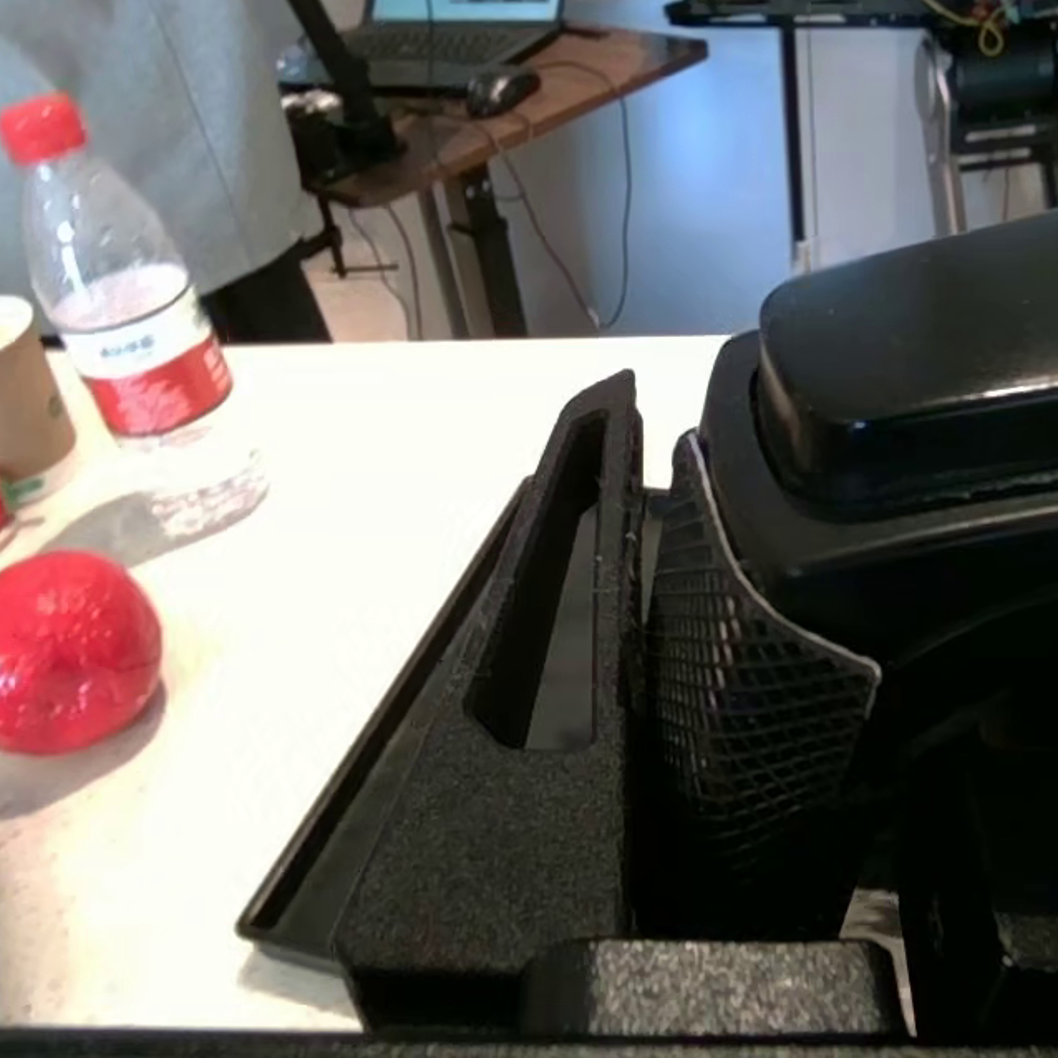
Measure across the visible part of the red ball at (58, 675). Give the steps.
Physical size ≈ 7.6 cm
Edge pixels: (20, 560), (82, 746)
Size in pixels = √((82 - 20)² + (746 - 560)²) = 196 px
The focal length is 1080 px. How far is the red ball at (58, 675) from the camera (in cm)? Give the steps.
Distance from the camera = focal length × physical size / size in pixels = 1080 × 7.6 / 196 = 41.9 cm
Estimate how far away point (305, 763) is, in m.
0.421
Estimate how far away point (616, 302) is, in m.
1.933
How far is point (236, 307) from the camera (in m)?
0.884
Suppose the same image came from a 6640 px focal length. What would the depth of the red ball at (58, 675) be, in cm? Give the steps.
Distance from the camera = focal length × physical size / size in pixels = 6640 × 7.6 / 196 = 257.5 cm
